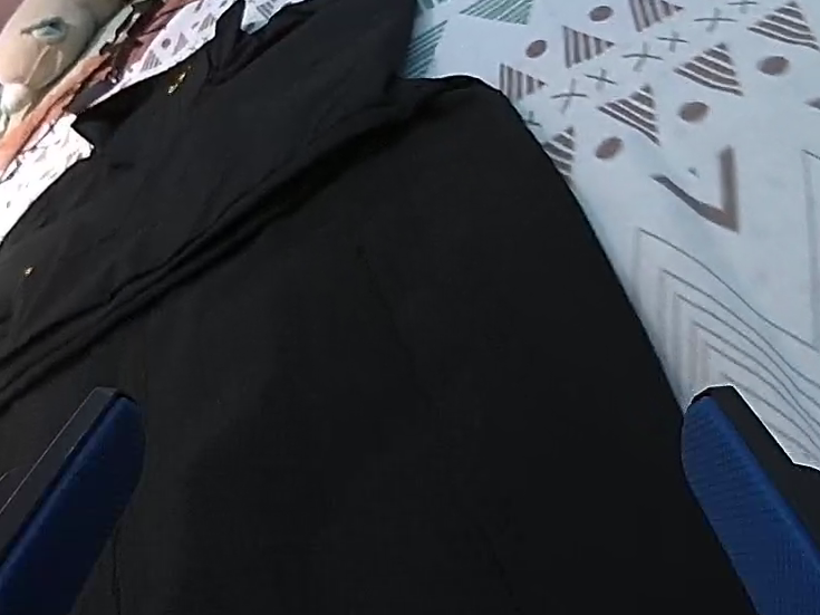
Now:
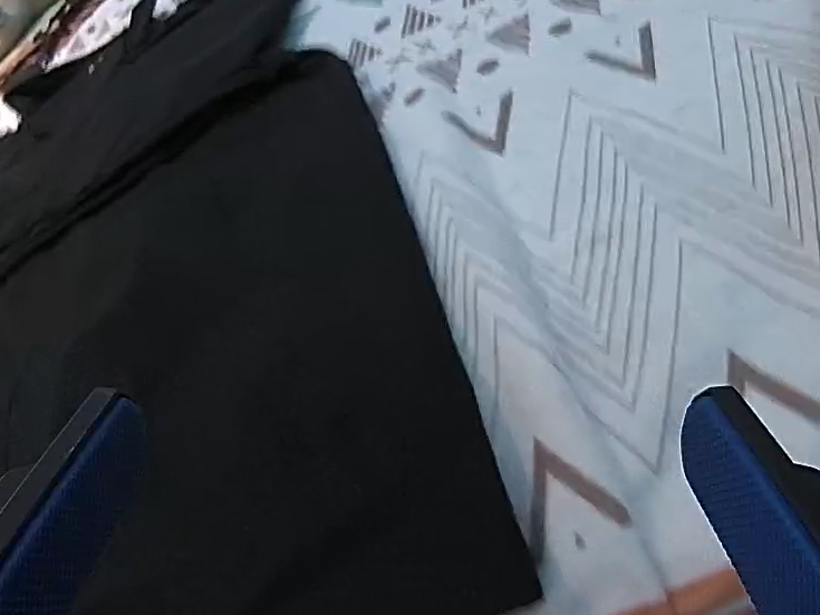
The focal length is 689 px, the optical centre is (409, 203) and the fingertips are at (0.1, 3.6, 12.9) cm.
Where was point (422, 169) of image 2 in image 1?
[641, 249]
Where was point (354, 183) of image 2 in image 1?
[558, 269]
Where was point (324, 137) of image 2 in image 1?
[497, 198]
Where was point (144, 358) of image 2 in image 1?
[287, 471]
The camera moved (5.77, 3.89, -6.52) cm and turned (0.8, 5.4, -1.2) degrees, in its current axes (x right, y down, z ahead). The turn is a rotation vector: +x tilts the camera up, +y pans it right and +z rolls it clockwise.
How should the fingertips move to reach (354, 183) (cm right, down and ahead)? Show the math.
Match in image 1: (558, 269)
Lens distortion: small
Corrected for the turn = (558, 269) rotated by (-0.8, -5.4, 1.2) degrees = (490, 280)
Disparity in x = 490 - 354 = 136 px
Pixels from centre = 490 - 409 = 81 px
Depth = (focal length * move right - pixels from centre * move ahead) / disparity = (689 * 5.77 - 81 * (-6.52)) / 136 = (3975.53 - (-528.12)) / 136 = 4503.65 / 136 = 33.1 cm
Right of the camera = (x - centre x) * depth / focal length = (354 - 409) * 33.1 / 689 = -2.6 cm
Down from the camera = (y - centre y) * depth / focal length = (183 - 203) * 33.1 / 689 = -1.0 cm
From the fingertips = (right, down, depth) - fingertips = (-2.6, -1.0, 33.1) - (0.1, 3.6, 12.9) = (-2.7, -4.6, 20.2) cm
Between the fingers? no
